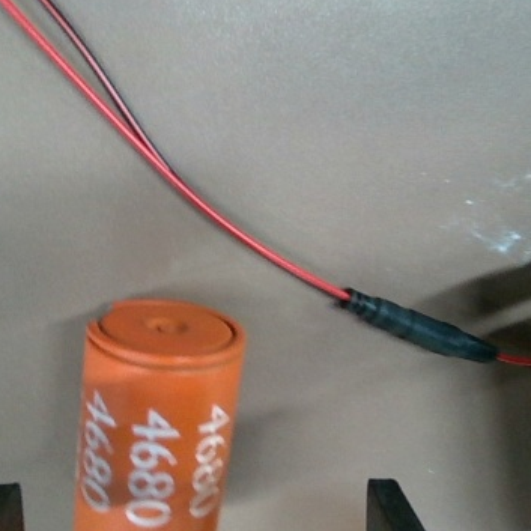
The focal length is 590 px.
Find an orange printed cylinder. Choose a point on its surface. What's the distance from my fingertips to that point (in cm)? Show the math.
Where the fingertips would meet: pixel (198, 494), depth ≈ 16.4 cm
Orange printed cylinder: pixel (152, 456), depth ≈ 15.5 cm
Ahead = object depth − fingertip depth = 15.5 − 16.4 = -0.9 cm
Right of the fingertips ≈ -1.1 cm
Down from the fingertips ≈ -1.4 cm
Distance = √(ahead² + right² + down²) = √((-0.9)² + (-1.1)² + (-1.4)²) = 2.0 cm
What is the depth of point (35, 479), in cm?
19.8
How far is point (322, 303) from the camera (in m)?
0.195
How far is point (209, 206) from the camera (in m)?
0.179
